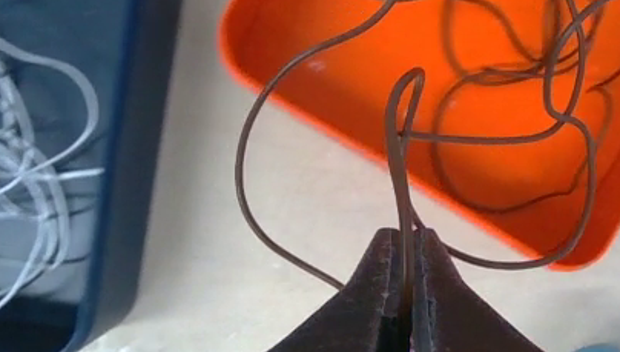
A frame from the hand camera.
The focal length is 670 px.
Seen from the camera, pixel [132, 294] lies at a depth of 33 cm.
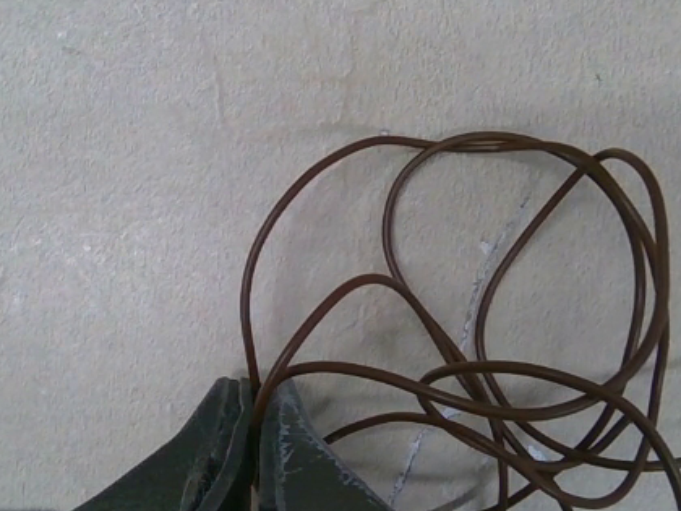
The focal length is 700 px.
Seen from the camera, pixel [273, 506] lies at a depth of 8 cm.
